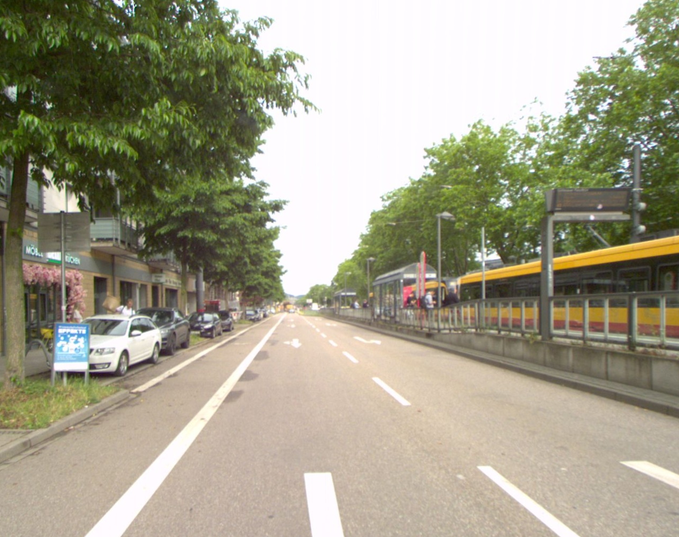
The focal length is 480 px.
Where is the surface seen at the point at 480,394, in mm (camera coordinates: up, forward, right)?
(-2321, 8995, 2490)

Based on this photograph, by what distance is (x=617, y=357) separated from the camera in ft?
27.7

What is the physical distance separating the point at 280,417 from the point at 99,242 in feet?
54.8

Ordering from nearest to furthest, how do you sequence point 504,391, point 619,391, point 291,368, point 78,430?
point 78,430 < point 619,391 < point 504,391 < point 291,368

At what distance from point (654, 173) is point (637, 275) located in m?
16.4

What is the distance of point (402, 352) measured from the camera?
1662 cm

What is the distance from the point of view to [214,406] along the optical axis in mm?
8209

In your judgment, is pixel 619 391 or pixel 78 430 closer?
pixel 78 430

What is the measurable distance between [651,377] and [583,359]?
1651mm

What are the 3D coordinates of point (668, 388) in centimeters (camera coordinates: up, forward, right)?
(-170, 715, 451)

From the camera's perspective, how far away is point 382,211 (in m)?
62.2

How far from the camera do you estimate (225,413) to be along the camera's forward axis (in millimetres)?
7650

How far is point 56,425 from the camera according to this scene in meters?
6.30

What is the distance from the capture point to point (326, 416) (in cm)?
730

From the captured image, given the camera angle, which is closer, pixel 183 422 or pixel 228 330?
pixel 183 422

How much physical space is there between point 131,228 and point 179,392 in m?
15.2

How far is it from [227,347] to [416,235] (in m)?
46.1

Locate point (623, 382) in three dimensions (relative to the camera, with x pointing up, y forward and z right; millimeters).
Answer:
(-1831, 8087, 4430)

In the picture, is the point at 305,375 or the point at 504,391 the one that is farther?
the point at 305,375

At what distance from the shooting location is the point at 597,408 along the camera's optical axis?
25.1 feet

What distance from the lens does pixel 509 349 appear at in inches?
477

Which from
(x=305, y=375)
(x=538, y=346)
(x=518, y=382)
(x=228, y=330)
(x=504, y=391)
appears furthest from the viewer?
(x=228, y=330)

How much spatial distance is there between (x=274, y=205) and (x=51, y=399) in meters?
17.1
